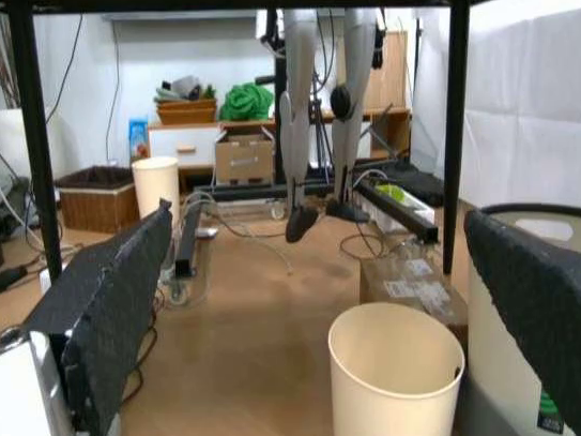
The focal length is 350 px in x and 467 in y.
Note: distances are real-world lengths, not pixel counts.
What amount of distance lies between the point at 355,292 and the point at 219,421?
64.7 centimetres

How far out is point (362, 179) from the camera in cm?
203.3

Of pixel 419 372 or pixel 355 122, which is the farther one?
pixel 355 122

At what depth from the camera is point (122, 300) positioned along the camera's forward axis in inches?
3.40

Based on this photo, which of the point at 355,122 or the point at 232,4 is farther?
the point at 355,122

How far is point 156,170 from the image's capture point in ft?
5.83

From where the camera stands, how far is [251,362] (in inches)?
39.17

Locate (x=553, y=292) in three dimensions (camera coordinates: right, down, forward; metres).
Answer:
(0.065, 0.014, 0.087)

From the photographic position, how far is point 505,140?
1.63 meters

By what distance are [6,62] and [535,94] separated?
112.94 inches

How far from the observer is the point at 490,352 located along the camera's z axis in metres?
0.51

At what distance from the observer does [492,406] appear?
1.701 feet

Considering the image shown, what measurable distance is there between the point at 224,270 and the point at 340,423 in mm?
964

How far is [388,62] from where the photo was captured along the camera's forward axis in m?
2.33

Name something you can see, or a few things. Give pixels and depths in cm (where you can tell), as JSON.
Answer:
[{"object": "cardboard box", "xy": [409, 287], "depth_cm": 86.7}, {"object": "small green label", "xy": [550, 411]}]

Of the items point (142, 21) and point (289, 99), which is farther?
point (142, 21)

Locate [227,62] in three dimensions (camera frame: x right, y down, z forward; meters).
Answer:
(-0.452, -0.831, 2.457)

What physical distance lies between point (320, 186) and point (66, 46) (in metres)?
1.86
